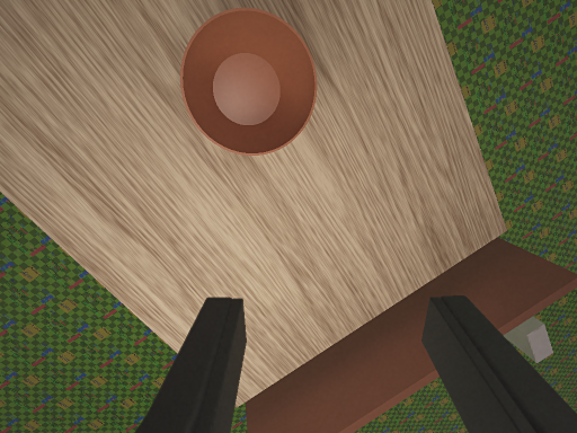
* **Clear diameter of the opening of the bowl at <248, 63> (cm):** 15
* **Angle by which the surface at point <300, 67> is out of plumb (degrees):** 21
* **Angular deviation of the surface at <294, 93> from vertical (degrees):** 27
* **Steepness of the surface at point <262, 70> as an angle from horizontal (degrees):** 0
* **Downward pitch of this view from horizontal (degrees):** 68
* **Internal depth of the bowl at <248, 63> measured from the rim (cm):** 7
